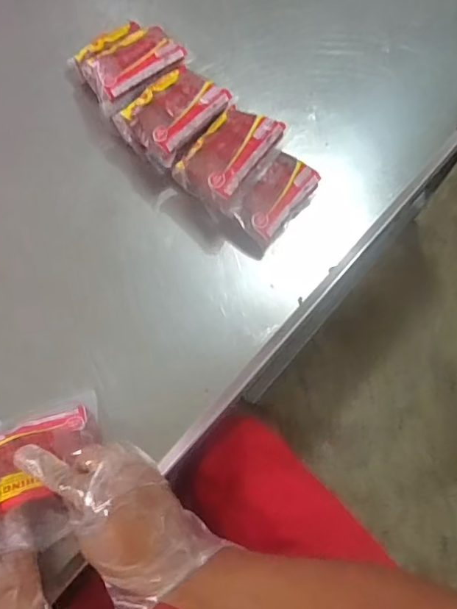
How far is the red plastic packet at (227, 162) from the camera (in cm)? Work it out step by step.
Endpoints: (261, 115), (192, 195)
True size ≈ 13.9 cm
Size in pixels = √((261 − 192)² + (195 − 115)²) = 106 px
Focal length ≈ 520 px
Distance = focal length × true size ÷ size in pixels = 520 × 13.9 ÷ 106 = 68.2 cm
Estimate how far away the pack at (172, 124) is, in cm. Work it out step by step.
Endpoints: (204, 77), (136, 151)
True size ≈ 14.1 cm
Size in pixels = √((204 − 136)² + (151 − 77)²) = 100 px
Distance = focal length × true size ÷ size in pixels = 520 × 14.1 ÷ 100 = 73.3 cm
